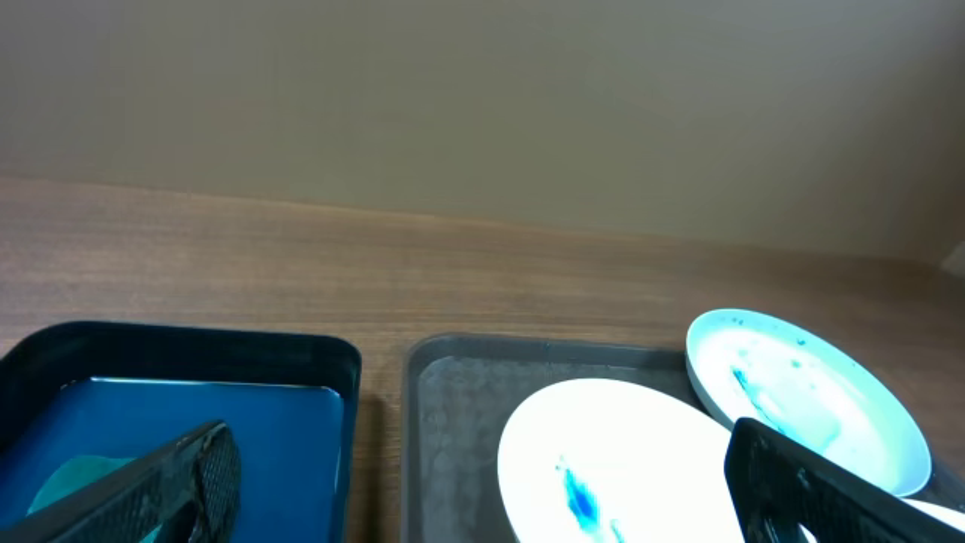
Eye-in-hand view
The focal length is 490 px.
1. Need the left-right offset of the liquid near (x=112, y=420) wrt the fingertips. Use metres. No need to be exact.
Left 0.21 meters.
2. Along the line the hand is pointing, how far ahead of the fingertips does the tray near (x=474, y=374) lie (metres)? No need to be exact.
Approx. 0.23 meters.
3. how much further forward from the jaw tips to the liquid near (x=112, y=420)
Use metres. No need to be exact.
Approx. 0.14 meters.
